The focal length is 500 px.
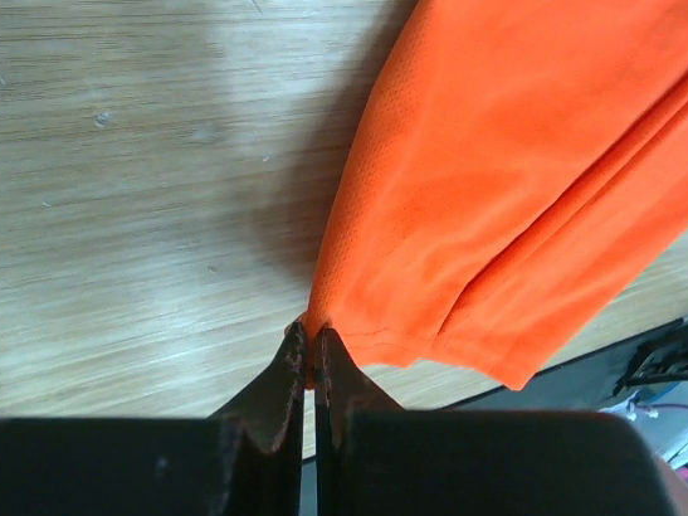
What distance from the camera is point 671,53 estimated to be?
0.189 m

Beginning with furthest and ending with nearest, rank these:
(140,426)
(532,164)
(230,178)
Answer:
(532,164), (230,178), (140,426)

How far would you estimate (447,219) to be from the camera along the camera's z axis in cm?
18.6

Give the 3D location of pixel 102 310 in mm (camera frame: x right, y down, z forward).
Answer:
(-76, 16, 152)

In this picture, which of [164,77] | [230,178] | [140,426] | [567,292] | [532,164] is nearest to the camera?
[140,426]

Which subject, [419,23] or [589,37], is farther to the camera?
[589,37]

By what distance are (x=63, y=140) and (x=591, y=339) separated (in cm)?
35.0

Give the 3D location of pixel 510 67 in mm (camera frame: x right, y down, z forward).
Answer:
(53, -61, 162)

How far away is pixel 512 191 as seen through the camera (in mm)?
194

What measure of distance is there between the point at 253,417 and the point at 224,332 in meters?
0.109

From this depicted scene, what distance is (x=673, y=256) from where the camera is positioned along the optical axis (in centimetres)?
32.4

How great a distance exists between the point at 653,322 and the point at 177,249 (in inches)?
15.09

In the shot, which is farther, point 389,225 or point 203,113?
point 389,225

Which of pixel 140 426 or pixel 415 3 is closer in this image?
pixel 140 426

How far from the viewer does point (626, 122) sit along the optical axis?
201 mm

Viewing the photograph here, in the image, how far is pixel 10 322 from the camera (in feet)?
0.459

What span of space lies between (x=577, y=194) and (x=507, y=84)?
72mm

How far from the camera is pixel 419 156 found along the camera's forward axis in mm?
164

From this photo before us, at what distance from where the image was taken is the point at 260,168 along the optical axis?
146mm

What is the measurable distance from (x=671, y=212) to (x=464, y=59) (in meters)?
0.175

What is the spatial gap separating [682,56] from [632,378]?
12.37 inches

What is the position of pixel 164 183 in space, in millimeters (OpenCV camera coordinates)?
(-50, -21, 136)

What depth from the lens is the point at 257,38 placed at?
12.3cm
